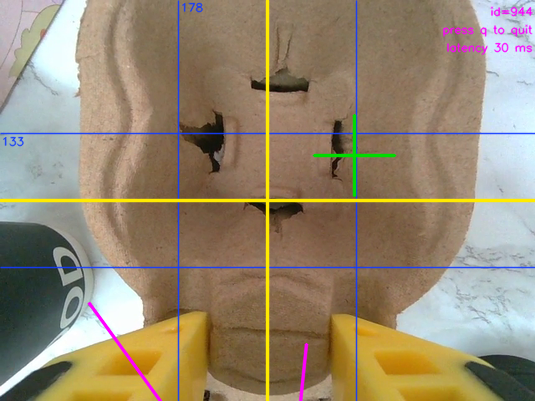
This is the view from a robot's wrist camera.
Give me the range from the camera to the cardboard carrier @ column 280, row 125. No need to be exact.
roughly 13 cm
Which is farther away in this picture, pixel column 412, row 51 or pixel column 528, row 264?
pixel column 528, row 264
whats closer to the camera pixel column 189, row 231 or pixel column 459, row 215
pixel column 459, row 215
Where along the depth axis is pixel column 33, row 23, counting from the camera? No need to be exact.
roughly 17 cm
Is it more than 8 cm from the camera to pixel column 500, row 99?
yes
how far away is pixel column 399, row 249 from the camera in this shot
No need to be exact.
roughly 10 cm
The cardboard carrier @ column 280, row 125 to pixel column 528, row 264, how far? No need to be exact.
roughly 15 cm
